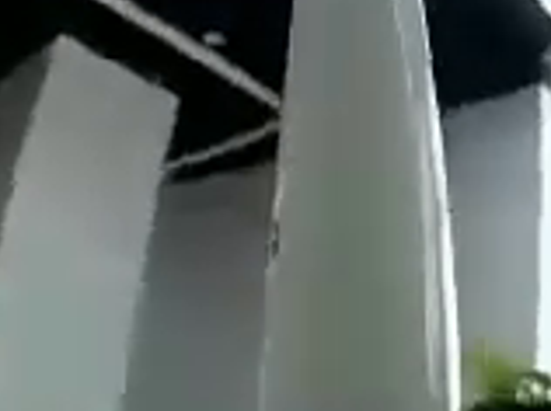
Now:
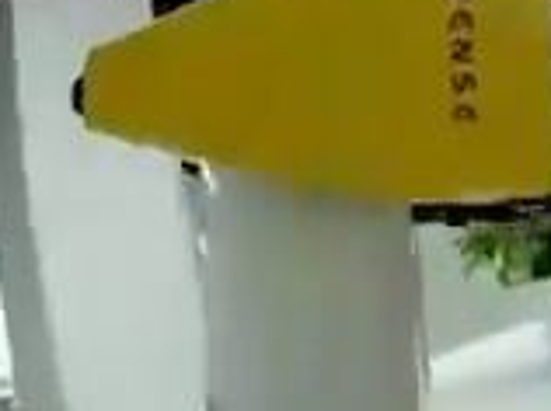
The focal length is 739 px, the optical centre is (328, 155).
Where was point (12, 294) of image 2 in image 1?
out of view
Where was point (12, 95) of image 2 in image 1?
[18, 141]
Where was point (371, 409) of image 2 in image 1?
moved
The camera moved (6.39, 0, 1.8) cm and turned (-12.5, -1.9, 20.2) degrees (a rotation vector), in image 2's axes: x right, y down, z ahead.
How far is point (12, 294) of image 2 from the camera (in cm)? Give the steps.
Match in image 1: out of view, so can't triangulate
Depth by eye ≈ 305.3 cm
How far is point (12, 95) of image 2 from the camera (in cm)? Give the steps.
Match in image 1: (18, 141)
Lens distortion: too large to triangulate
Depth by eye ≈ 299.8 cm
